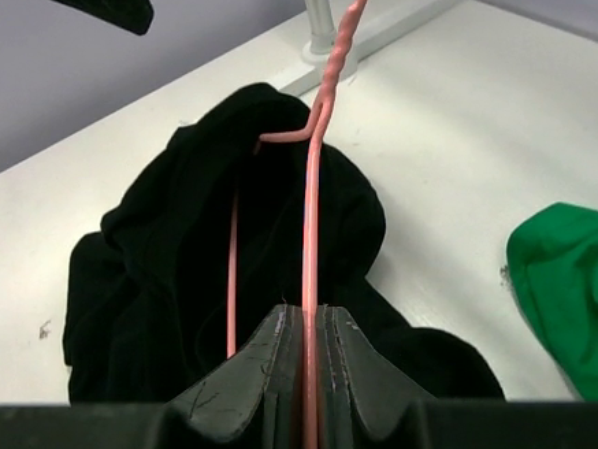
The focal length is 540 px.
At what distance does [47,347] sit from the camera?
42.0 centimetres

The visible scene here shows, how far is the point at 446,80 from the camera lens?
53.1cm

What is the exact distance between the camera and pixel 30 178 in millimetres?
602

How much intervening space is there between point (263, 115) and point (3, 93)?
1.533 feet

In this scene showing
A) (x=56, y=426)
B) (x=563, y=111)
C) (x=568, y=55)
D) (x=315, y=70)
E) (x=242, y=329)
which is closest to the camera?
(x=56, y=426)

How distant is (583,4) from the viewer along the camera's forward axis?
21.80 inches

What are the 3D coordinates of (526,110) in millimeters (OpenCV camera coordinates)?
(199, -100, 471)

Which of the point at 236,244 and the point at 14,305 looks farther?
the point at 14,305

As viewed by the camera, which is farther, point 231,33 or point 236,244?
point 231,33

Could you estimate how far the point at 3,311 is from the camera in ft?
1.51

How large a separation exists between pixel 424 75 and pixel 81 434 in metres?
0.56

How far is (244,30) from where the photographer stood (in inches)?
29.01

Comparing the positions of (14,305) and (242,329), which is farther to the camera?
(14,305)

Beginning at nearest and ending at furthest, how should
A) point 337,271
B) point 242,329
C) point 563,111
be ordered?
point 242,329 < point 337,271 < point 563,111

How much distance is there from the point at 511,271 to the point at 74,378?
0.31 m

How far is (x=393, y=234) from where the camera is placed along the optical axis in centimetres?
40.9

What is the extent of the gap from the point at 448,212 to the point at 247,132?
7.42 inches

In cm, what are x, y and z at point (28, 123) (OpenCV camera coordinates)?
(-32.6, -12.1, 65.6)

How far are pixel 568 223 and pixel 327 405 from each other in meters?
0.31

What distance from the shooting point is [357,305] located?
0.33 metres

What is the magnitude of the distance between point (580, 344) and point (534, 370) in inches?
1.17

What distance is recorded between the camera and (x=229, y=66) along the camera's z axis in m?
0.67

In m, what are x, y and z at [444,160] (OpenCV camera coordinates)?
(0.122, -0.053, 0.452)
